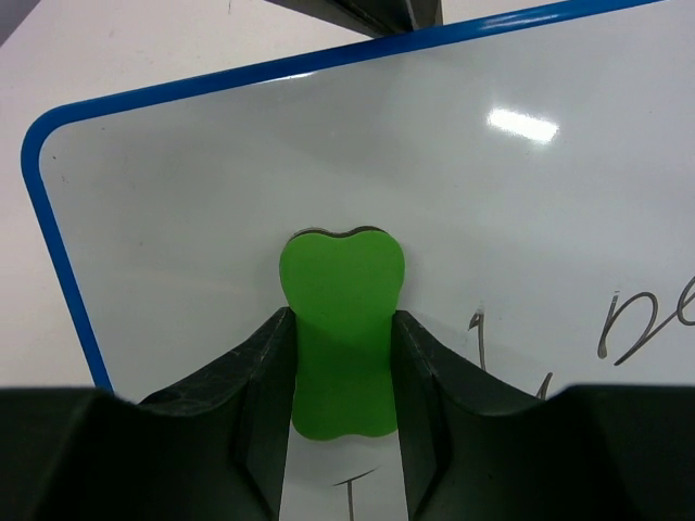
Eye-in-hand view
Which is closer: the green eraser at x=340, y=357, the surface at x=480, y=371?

the surface at x=480, y=371

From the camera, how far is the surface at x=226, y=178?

about 13.8cm

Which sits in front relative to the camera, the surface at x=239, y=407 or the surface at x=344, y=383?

the surface at x=239, y=407

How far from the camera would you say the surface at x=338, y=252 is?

about 13.3cm

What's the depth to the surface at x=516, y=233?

about 14.7cm

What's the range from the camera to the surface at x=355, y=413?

about 14.2cm

